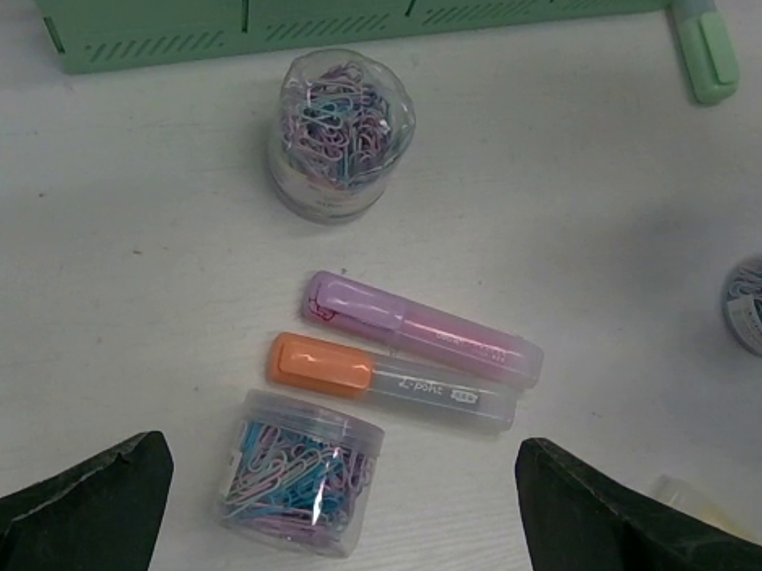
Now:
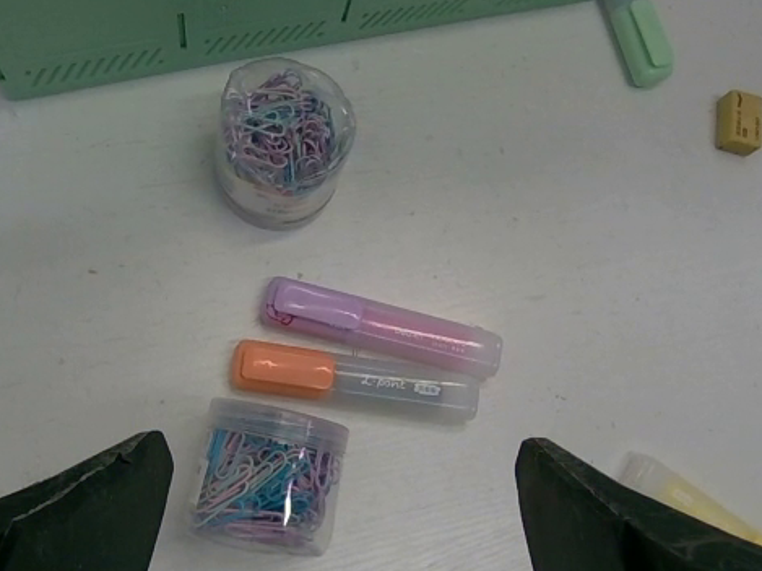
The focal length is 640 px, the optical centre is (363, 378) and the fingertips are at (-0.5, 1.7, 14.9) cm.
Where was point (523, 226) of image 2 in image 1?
[572, 238]
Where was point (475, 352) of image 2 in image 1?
[515, 362]
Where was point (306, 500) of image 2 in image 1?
[336, 500]
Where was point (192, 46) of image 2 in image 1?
[253, 31]
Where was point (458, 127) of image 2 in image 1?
[514, 132]
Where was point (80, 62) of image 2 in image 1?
[140, 40]
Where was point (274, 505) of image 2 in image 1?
[304, 503]
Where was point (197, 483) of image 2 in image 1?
[228, 475]
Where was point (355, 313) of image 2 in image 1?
[397, 313]
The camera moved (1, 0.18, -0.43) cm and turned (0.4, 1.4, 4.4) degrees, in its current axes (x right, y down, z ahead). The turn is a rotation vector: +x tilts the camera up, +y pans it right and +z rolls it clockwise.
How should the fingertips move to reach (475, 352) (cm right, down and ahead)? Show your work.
Match in image 1: (515, 362)
Lens distortion: small
Without the rotation = (515, 362) rotated by (-0.4, -1.4, -4.4) degrees = (497, 356)
Parallax in x = 497 - 475 = 22 px
Pixels from centre = 497 - 363 = 134 px
Depth = (focal length * move right - pixels from centre * move ahead) / parallax = (640 * 1 - 134 * (-0.43)) / 22 = (640 - (-57.62)) / 22 = 697.62 / 22 = 31.7 cm
Right of the camera = (x - centre x) * depth / focal length = (475 - 363) * 31.7 / 640 = 5.5 cm
Down from the camera = (y - centre y) * depth / focal length = (352 - 378) * 31.7 / 640 = -1.3 cm
From the fingertips = (right, down, depth) - fingertips = (5.5, -1.3, 31.7) - (-0.5, 1.7, 14.9) = (6.0, -3.0, 16.8) cm
Is that point where the fingertips would close? no
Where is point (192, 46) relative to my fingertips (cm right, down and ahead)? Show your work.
Match in image 1: (253, 31)
Lens distortion: small
Without the rotation = (253, 31) rotated by (-0.4, -1.4, -4.4) degrees = (211, 45)
Parallax in x = 211 - 192 = 19 px
Pixels from centre = 211 - 363 = -152 px
Depth = (focal length * move right - pixels from centre * move ahead) / parallax = (640 * 1 - (-152) * (-0.43)) / 19 = (640 - 65.36) / 19 = 574.64 / 19 = 30.2 cm
Right of the camera ≈ -8.2 cm
Down from the camera ≈ -15.8 cm
From the fingertips = (right, down, depth) - fingertips = (-8.2, -15.8, 30.2) - (-0.5, 1.7, 14.9) = (-7.7, -17.5, 15.3) cm
Is that point where the fingertips would close? no
